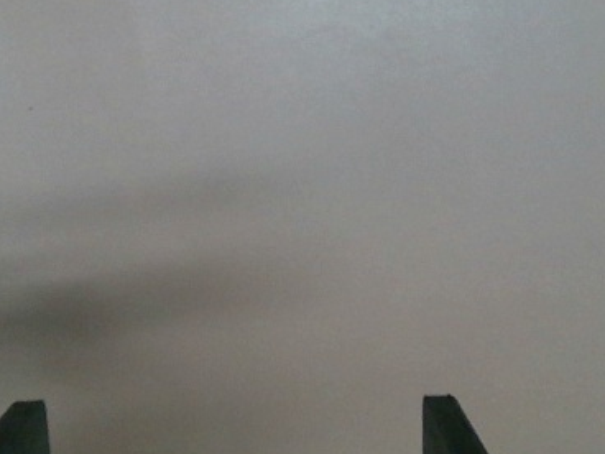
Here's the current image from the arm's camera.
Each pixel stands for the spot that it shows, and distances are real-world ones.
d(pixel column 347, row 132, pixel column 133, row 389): 33 centimetres
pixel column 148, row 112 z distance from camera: 58 centimetres
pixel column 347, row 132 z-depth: 59 centimetres
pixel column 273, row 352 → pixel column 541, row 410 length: 28 centimetres
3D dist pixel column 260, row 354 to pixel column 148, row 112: 26 centimetres
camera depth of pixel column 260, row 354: 64 centimetres
